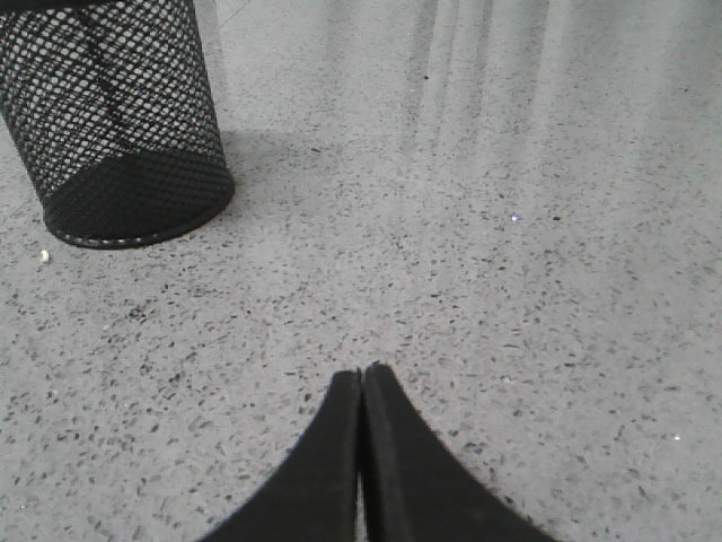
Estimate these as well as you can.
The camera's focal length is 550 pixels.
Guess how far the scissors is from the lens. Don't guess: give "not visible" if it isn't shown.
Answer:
not visible
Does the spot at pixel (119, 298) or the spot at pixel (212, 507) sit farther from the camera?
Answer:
The spot at pixel (119, 298).
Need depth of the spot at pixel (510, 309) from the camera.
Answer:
Roughly 7.5 inches.
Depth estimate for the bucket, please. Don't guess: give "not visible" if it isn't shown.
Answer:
Roughly 8.2 inches.
